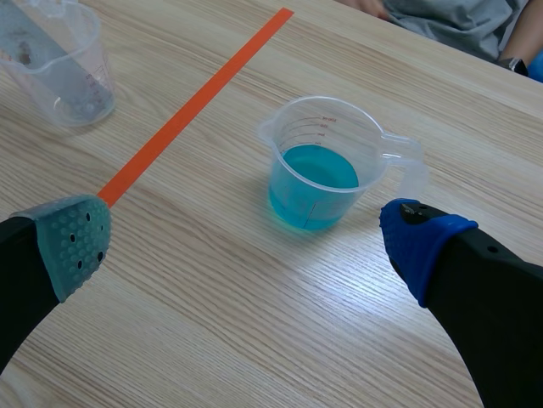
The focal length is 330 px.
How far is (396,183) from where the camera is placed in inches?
13.75

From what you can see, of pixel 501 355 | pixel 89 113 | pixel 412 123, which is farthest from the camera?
pixel 412 123

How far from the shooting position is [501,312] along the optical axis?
68 mm

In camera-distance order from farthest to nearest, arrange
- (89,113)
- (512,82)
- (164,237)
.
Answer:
(512,82) → (89,113) → (164,237)

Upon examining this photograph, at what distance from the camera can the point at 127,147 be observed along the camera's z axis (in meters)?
0.337

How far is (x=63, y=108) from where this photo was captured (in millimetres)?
307

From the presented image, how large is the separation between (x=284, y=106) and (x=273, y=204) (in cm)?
9.3

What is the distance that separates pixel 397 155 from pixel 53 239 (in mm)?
249

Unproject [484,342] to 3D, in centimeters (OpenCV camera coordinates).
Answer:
(4.6, 3.1, 7.3)

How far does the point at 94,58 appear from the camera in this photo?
0.965 ft

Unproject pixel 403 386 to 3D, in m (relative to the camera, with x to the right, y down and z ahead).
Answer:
(0.101, 0.147, 0.261)

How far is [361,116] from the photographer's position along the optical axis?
0.913 ft

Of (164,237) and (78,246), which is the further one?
(164,237)

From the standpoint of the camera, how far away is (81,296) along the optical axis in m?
0.267

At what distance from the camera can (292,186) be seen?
0.863 ft

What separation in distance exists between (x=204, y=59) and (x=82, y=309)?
30.9 centimetres

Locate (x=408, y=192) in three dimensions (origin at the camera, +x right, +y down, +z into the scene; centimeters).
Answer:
(13.6, -1.0, 34.3)

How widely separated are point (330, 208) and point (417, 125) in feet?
0.638

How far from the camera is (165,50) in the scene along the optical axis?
0.410m

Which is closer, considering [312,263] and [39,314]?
[39,314]

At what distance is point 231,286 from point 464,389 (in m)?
0.207

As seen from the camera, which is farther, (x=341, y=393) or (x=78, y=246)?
(x=341, y=393)

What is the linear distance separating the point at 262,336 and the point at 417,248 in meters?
0.204
